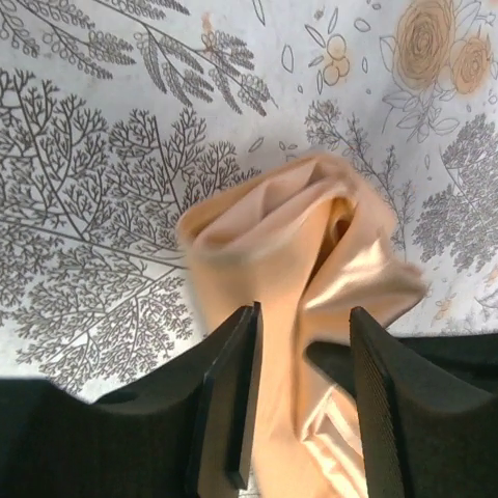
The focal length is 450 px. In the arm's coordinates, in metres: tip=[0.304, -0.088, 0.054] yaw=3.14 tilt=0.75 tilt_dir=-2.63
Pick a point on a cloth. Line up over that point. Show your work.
Cloth: at (70, 114)
Where the gripper would land: (269, 283)
Offset right in the image: about -0.046 m
Offset up in the image: about 0.063 m
Image right, in the arm's axes = (cos(yaw), sin(yaw)) = (cos(3.14), sin(3.14)) = (-1.000, 0.002)
Image up, in the arm's axes = (-sin(yaw), cos(yaw)) = (-0.002, -1.000)
Move = offset right * image right + offset up * image up = -0.046 * (-1.000, 0.002) + 0.063 * (-0.002, -1.000) = (0.046, -0.063) m
Goal = tip + move = (0.304, -0.088) + (0.046, -0.063) = (0.350, -0.151) m
Length of the move = sqrt(0.046^2 + (-0.063)^2) = 0.078 m
Lined up already (within 0.02 m)? 0.078 >= 0.02, so no
